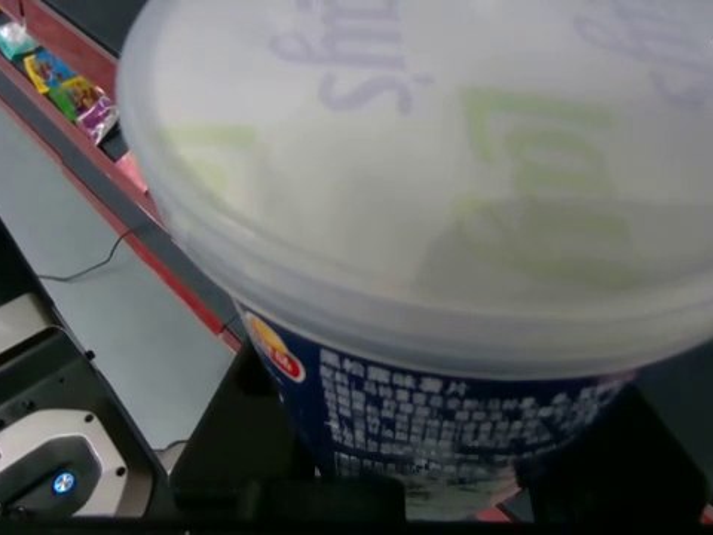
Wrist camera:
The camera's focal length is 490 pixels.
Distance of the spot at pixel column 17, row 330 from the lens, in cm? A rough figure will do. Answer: 47 cm
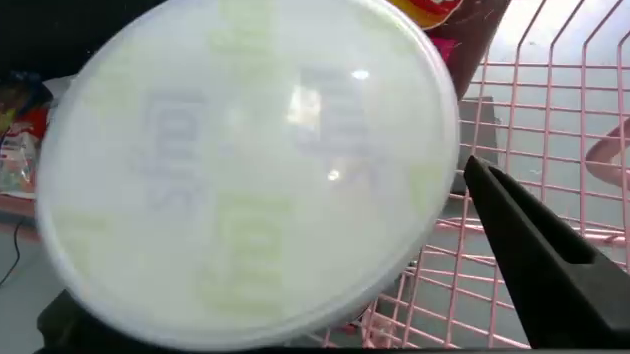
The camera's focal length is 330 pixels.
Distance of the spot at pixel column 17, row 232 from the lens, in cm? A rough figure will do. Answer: 129 cm
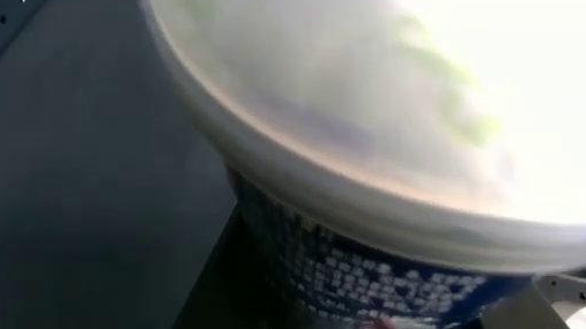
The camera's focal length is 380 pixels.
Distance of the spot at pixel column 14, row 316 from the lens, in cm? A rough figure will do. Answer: 21 cm
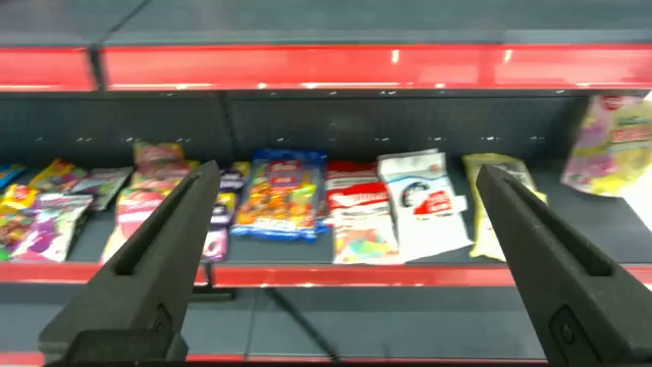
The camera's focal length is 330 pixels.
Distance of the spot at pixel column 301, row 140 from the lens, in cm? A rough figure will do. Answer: 76 cm
